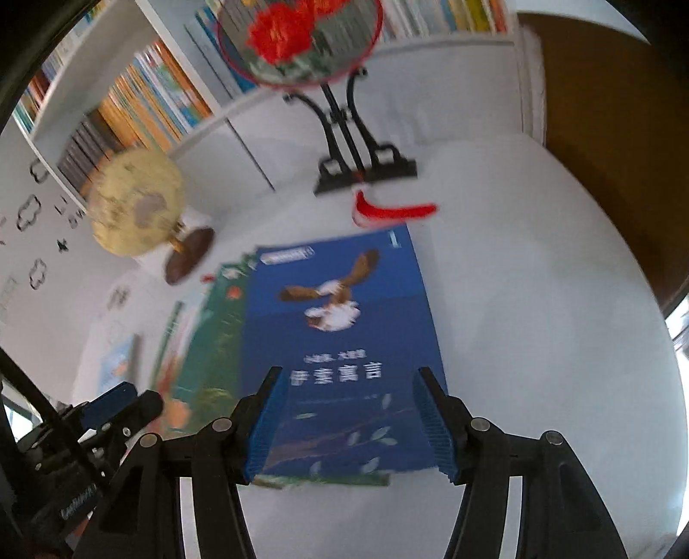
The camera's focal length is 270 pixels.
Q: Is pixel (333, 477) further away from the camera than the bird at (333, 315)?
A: no
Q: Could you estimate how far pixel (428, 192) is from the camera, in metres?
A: 0.300 metres, roughly.
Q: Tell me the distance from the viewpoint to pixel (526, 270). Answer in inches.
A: 8.0 inches.
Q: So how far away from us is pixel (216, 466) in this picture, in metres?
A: Around 0.055 metres.
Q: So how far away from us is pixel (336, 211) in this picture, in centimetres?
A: About 34.2 centimetres from the camera.
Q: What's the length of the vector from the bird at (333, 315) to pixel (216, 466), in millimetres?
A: roughly 175 millimetres
